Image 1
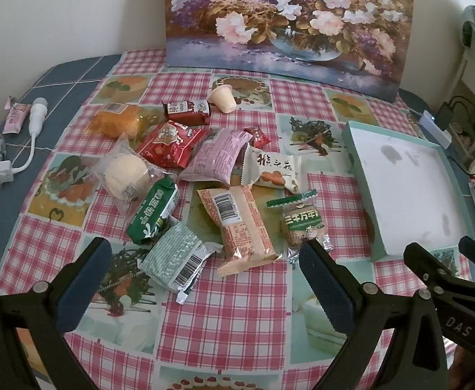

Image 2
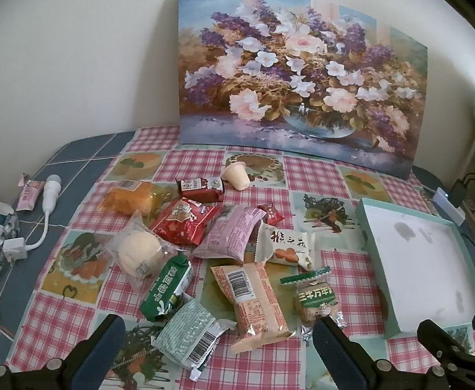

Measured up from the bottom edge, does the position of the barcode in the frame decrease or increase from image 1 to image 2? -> decrease
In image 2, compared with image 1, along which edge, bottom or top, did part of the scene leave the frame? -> bottom
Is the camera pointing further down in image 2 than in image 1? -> no
